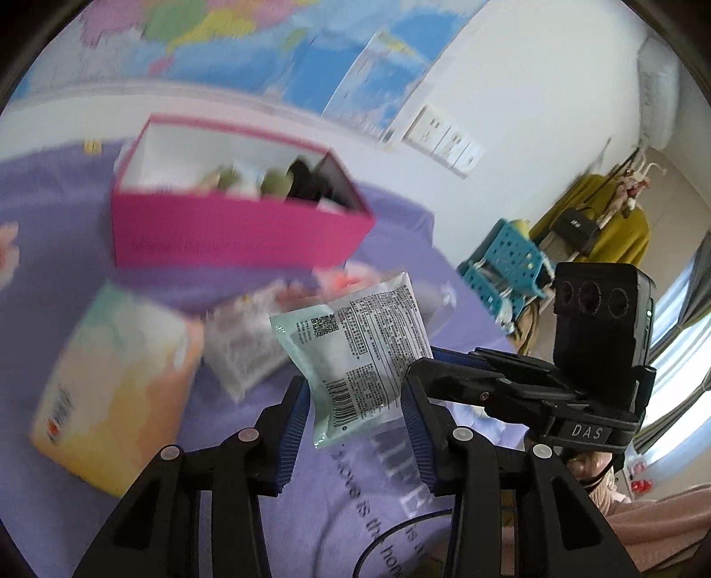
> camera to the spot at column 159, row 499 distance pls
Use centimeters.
Roughly 4.3 centimeters.
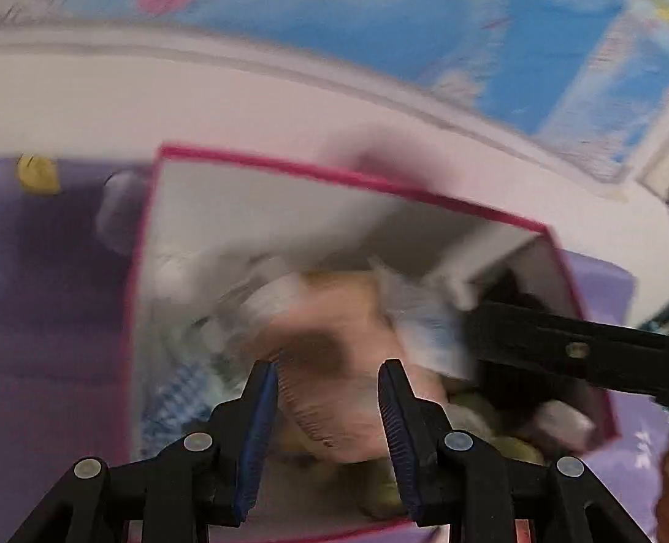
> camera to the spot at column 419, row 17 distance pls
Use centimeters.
Roughly 17.9 centimeters.
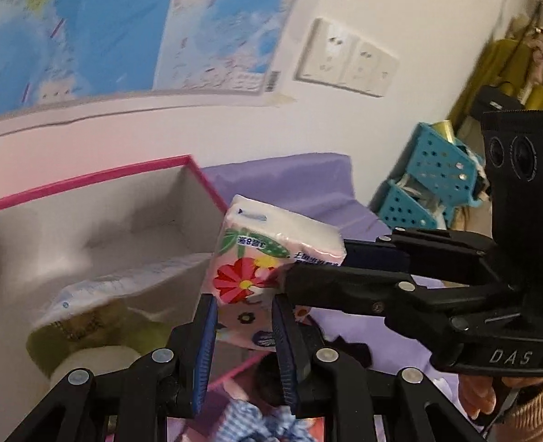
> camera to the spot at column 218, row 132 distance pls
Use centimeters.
Roughly 31.3 centimeters.
